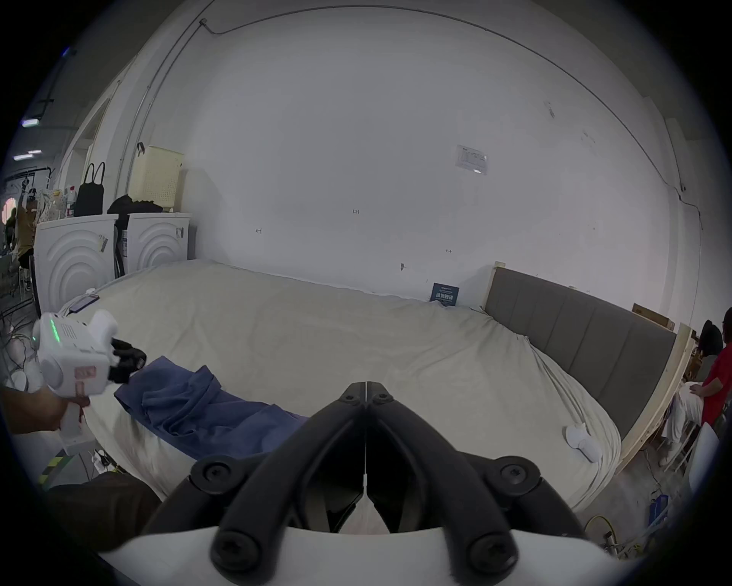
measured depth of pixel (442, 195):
1204 mm
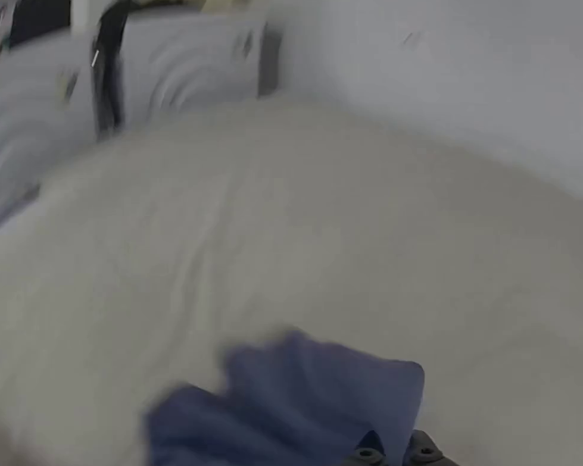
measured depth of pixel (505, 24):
688 mm
